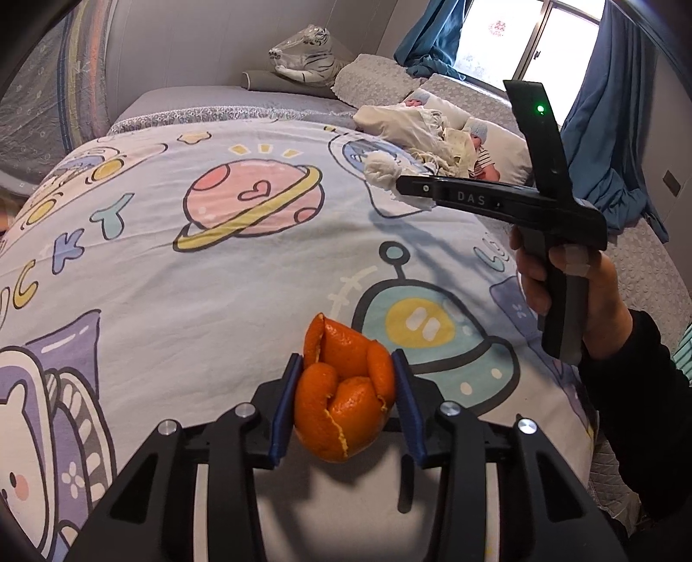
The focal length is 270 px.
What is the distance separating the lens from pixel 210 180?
0.242 metres

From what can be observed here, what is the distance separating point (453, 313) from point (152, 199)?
30.1 cm

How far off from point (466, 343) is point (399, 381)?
0.120 metres

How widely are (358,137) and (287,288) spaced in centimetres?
42.2

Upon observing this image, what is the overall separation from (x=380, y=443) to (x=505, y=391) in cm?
11.3

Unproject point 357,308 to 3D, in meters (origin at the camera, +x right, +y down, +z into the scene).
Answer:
(0.008, 0.011, 0.189)

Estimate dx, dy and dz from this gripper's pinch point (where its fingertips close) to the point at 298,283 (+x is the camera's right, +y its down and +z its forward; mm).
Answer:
(-34, -42, 58)

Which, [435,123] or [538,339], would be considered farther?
[435,123]

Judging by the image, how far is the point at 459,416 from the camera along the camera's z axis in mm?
71

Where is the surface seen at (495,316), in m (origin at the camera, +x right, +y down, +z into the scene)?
(0.142, 0.022, 0.224)

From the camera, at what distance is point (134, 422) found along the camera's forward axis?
0.091 meters

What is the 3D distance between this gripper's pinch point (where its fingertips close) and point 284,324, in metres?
0.052

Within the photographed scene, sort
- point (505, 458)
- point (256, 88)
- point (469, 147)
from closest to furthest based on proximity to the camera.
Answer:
point (505, 458), point (469, 147), point (256, 88)

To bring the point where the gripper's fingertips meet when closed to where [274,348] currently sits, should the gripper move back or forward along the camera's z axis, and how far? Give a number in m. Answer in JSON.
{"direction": "forward", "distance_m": 0.019}

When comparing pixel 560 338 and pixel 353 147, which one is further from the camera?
pixel 353 147

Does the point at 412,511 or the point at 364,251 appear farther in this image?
the point at 364,251

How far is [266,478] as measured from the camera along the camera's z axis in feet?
0.327

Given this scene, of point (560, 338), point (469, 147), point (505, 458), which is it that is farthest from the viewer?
point (469, 147)

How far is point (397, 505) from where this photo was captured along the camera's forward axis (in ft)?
0.338

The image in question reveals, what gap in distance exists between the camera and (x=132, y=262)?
150mm

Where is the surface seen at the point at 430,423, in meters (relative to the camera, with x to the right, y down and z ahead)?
(0.026, 0.040, 0.072)

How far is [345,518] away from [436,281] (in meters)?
0.203

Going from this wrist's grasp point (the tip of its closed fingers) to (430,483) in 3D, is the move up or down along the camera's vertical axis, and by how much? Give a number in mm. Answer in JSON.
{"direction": "down", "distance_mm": 69}

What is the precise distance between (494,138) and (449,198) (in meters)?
1.068

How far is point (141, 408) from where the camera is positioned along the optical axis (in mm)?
97

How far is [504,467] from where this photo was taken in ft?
0.197

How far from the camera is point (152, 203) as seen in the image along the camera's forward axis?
193mm
